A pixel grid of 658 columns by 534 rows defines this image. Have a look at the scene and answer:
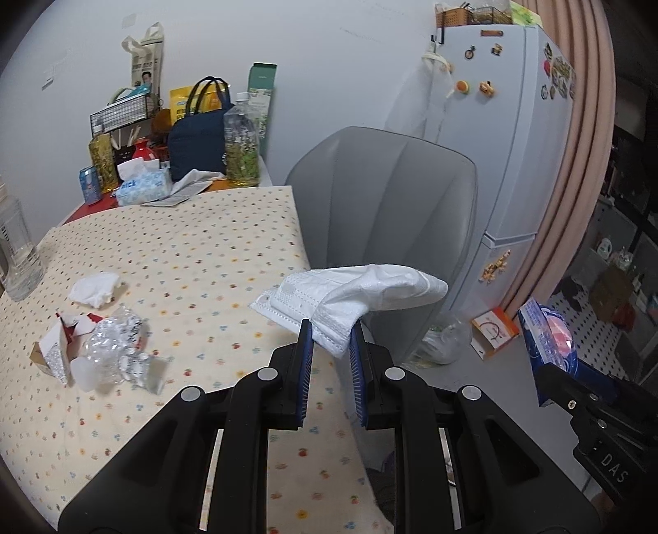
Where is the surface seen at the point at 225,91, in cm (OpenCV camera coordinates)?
(-30.6, -50.9, 57.8)

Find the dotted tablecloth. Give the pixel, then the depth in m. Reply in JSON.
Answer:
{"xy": [198, 255], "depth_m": 0.335}

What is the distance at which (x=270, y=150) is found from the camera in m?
0.926

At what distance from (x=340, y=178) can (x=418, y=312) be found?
364 millimetres

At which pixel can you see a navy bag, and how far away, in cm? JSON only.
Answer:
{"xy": [198, 136], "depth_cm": 52.7}

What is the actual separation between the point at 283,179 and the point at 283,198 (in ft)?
1.793

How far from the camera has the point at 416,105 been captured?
91.0 centimetres

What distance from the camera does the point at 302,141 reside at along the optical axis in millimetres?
944

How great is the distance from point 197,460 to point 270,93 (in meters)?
0.959

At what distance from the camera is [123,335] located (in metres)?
0.180

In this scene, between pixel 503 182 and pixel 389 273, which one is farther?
pixel 503 182

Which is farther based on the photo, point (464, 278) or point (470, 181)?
point (464, 278)

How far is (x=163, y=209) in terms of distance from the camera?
17.53 inches

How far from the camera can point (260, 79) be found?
27.02 inches

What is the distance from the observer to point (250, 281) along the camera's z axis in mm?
303

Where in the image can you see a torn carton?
(54, 349)

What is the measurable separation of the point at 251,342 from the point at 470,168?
471mm

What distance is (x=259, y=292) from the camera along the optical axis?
28.9cm

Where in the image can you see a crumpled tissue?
[95,288]

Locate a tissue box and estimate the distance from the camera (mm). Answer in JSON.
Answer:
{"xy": [144, 187], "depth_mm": 449}

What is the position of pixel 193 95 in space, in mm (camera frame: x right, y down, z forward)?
(-366, -453, 499)

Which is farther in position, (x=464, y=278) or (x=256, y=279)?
(x=464, y=278)
